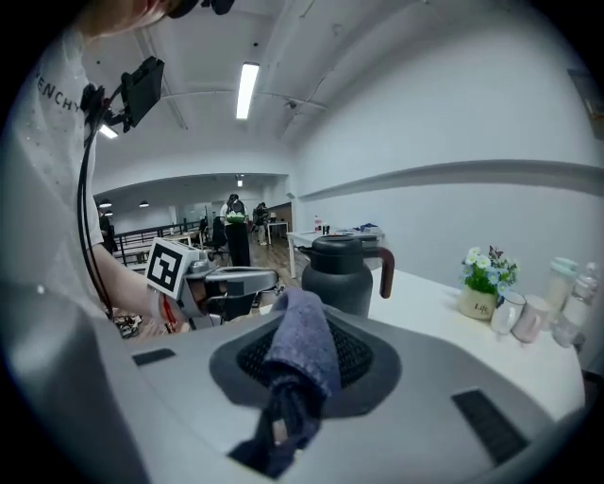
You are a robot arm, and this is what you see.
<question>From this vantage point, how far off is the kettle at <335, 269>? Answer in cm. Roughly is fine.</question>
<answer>22 centimeters</answer>
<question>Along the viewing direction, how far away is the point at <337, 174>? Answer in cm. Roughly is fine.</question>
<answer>231 centimeters</answer>
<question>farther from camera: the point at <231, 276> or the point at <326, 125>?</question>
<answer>the point at <326, 125></answer>
